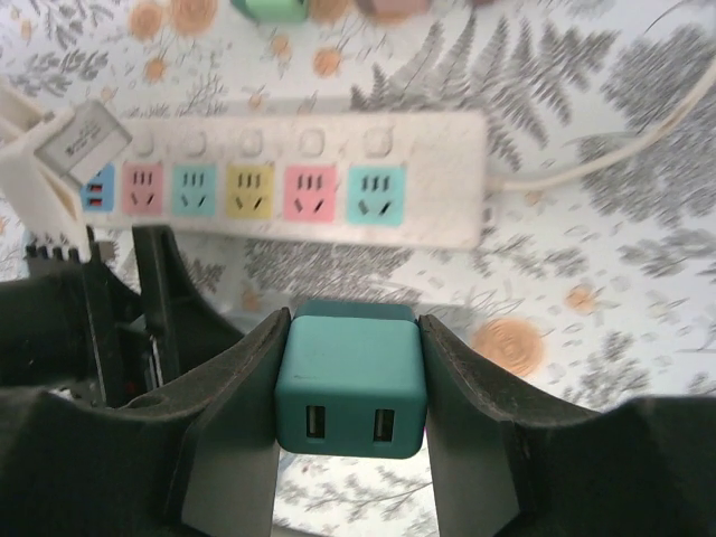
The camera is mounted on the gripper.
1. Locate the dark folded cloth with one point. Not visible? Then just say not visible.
not visible
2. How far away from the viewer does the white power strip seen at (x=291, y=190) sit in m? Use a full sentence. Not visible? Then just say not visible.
The white power strip seen at (x=291, y=190) appears at a camera distance of 0.274 meters.
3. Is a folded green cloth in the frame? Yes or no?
no
